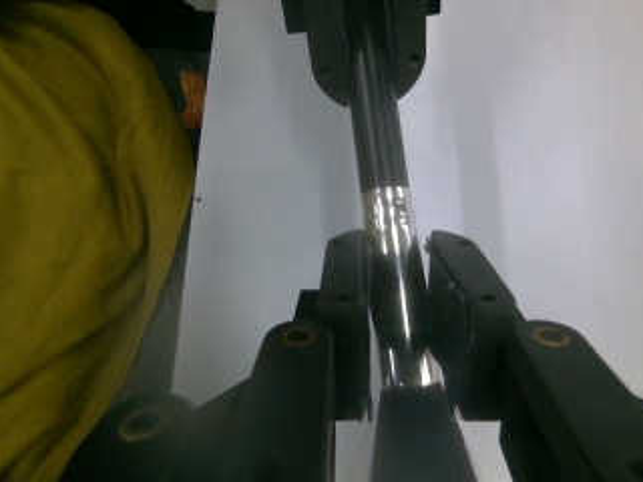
Relative to the camera, the point at (105, 388) sits at a depth of 0.245m.
The range from the camera to the point at (473, 109) is 0.164m.
The Euclidean distance from the point at (105, 388) to the point at (473, 109) measures 0.232m.
The point at (400, 217) has a depth from the camera of 0.091m.
